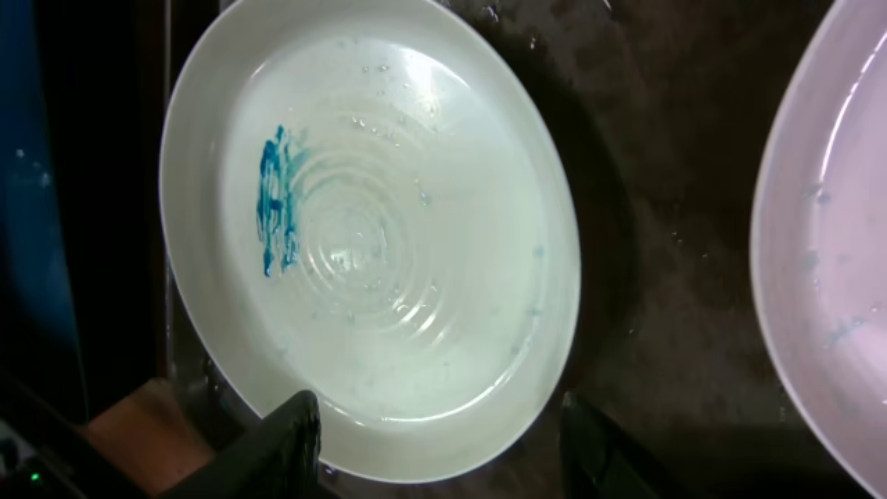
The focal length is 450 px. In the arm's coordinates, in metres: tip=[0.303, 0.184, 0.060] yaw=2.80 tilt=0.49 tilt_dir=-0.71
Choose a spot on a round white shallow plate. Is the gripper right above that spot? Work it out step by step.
Round white shallow plate: pixel (370, 219)
Going straight down, the gripper lands at: (524, 310)
Offset right in the image ≈ -0.062 m
Offset up in the image ≈ 0.024 m
Image right, in the arm's axes = (cos(yaw), sin(yaw)) = (cos(2.80), sin(2.80)) = (-0.942, 0.335)
Image up, in the arm's axes = (-sin(yaw), cos(yaw)) = (-0.335, -0.942)
Move = offset right · image right + offset up · image up = -0.062 · (-0.942, 0.335) + 0.024 · (-0.335, -0.942) = (0.050, -0.043) m
Goal = tip + move = (0.303, 0.184) + (0.050, -0.043) = (0.353, 0.141) m
Length of the move = √(0.050² + (-0.043)²) = 0.066 m
Lined up (within 0.02 m)? 0.066 ≥ 0.02, so no
